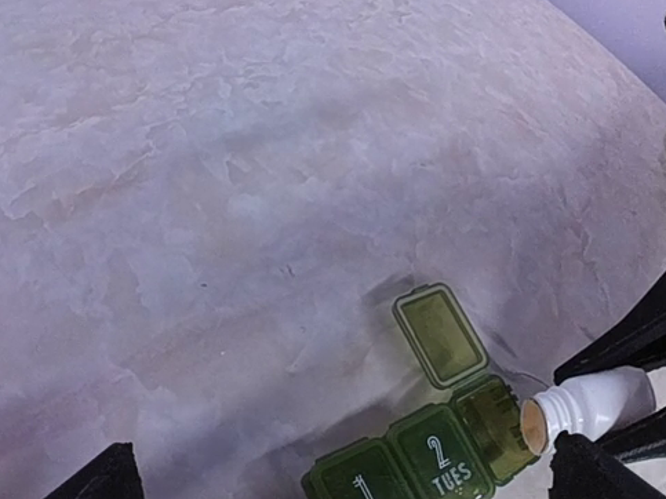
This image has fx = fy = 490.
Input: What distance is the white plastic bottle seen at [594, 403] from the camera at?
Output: Around 146mm.
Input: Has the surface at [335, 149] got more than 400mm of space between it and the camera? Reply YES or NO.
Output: NO
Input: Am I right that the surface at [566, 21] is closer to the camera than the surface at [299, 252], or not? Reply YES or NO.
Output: NO
